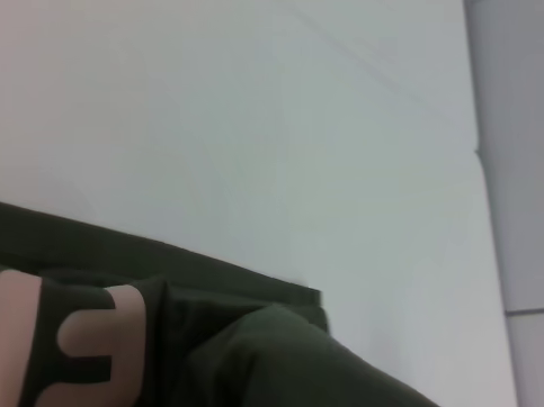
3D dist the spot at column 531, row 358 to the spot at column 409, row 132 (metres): 0.303
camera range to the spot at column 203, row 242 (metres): 0.332
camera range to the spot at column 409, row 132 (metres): 0.602
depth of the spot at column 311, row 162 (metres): 0.440
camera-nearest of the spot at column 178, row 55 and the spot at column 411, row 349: spot at column 178, row 55
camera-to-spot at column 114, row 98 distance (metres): 0.300
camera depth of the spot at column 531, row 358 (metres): 0.737
